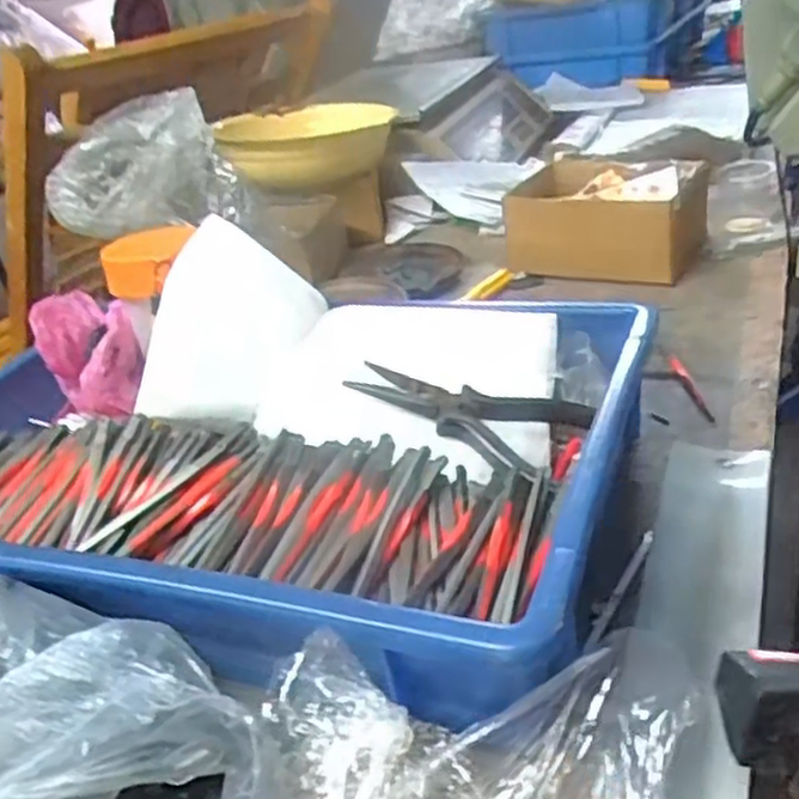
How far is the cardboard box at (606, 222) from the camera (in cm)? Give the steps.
Endpoints: (504, 218), (706, 224)
Actual span ≈ 17.7 cm
Span in pixels = sqrt((706 - 504)^2 + (224 - 218)^2) = 202 px
Focal length ≈ 840 px
Depth = focal length * actual span / span in pixels = 840 * 17.7 / 202 = 73.6 cm
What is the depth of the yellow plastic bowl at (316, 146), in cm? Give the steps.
Endpoints: (215, 141), (398, 116)
Actual span ≈ 19.5 cm
Span in pixels = sqrt((398 - 215)^2 + (141 - 116)^2) = 185 px
Depth = focal length * actual span / span in pixels = 840 * 19.5 / 185 = 88.5 cm
